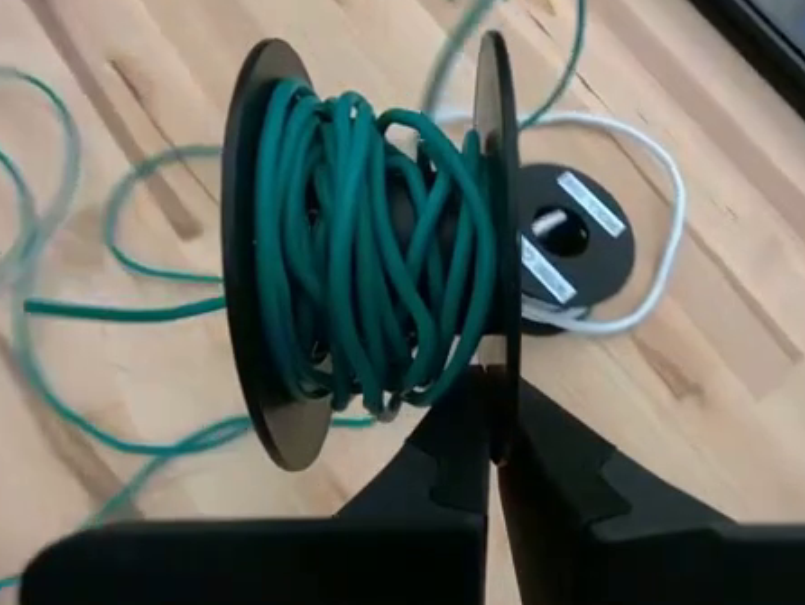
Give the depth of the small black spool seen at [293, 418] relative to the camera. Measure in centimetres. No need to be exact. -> 10 cm
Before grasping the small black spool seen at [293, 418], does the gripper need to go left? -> yes
